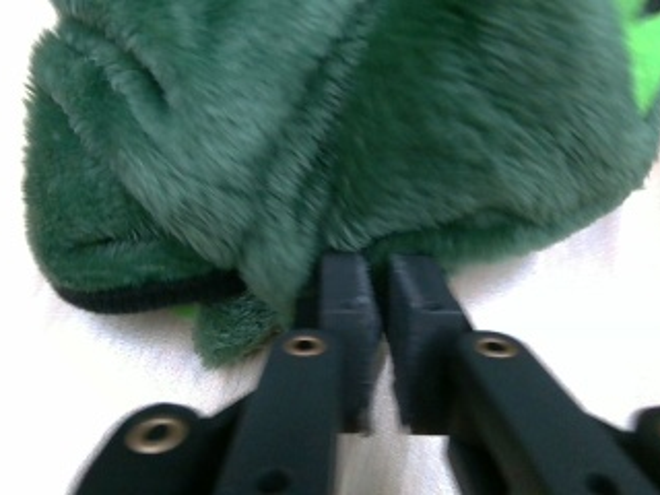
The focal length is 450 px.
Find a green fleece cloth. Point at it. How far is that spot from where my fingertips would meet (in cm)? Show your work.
Where the fingertips would meet: at (370, 277), depth ≈ 11.4 cm
Green fleece cloth: at (267, 133), depth ≈ 8.7 cm
Ahead = object depth − fingertip depth = 8.7 − 11.4 = -2.7 cm
Right of the fingertips ≈ -2.2 cm
Down from the fingertips ≈ -3.0 cm
Total distance = √(ahead² + right² + down²) = √((-2.7)² + (-2.2)² + (-3.0)²) = 4.6 cm
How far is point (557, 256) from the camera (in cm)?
13.0
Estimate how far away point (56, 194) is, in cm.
9.2
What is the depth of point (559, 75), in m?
0.092
